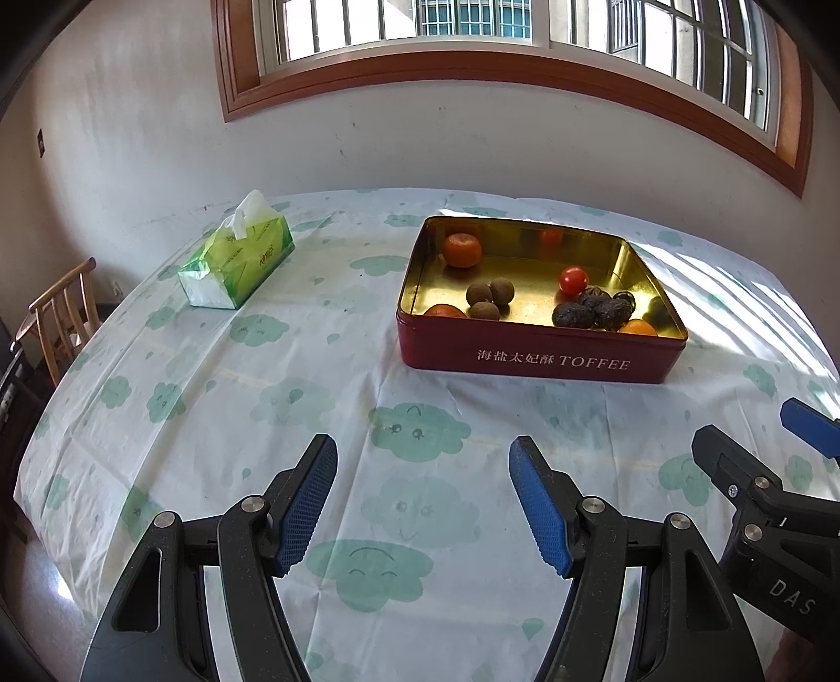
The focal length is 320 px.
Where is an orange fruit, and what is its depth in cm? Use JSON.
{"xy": [462, 249], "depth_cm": 32.5}
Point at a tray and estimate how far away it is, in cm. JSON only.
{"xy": [523, 344], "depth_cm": 21.6}
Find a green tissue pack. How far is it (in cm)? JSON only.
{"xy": [252, 240], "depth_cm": 32.7}
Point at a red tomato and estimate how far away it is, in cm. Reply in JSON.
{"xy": [573, 278], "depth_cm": 29.1}
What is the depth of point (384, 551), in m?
0.157
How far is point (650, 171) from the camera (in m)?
0.476
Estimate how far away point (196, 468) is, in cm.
18.8
